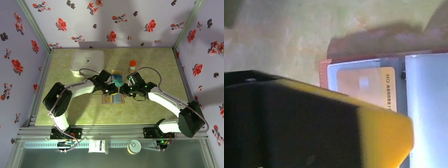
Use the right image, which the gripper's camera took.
What distance separates the orange card @ (364,82) from the counter @ (292,9)? Give it in centimeters. No need to be exact. Format: JSON Answer: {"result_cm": 11}
What distance separates point (401,68) from point (288,1)? Give it in centimeters. No need to be exact. Format: JSON Answer: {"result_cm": 14}
What distance separates point (262,76) from point (373,27)? Give it in centimeters. No need to be exact. Format: JSON Answer: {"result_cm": 11}
What distance separates point (331,71) from point (438,112)? Give it in centimeters. No need to be exact. Format: JSON Answer: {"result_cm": 9}
